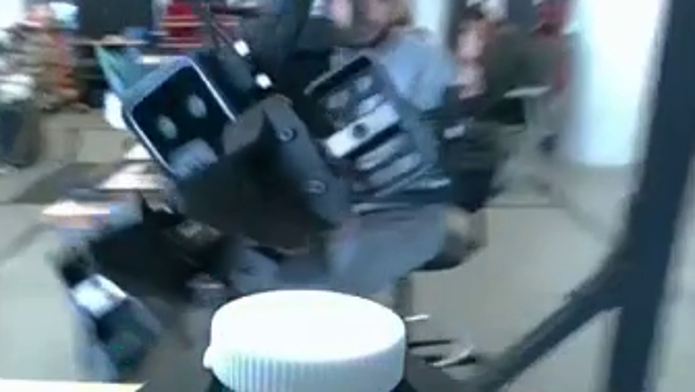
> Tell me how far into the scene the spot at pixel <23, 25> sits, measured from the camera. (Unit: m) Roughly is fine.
Estimated at 5.4 meters.
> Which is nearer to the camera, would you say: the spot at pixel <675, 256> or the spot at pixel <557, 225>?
The spot at pixel <675, 256> is nearer the lens.
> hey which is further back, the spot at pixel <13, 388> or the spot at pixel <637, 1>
The spot at pixel <637, 1>, I'd say.
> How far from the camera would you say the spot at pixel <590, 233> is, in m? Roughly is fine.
4.4 meters from the camera.
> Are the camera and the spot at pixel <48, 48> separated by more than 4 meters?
Yes
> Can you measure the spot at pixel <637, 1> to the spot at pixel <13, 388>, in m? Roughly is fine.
Around 5.3 meters, point to point.
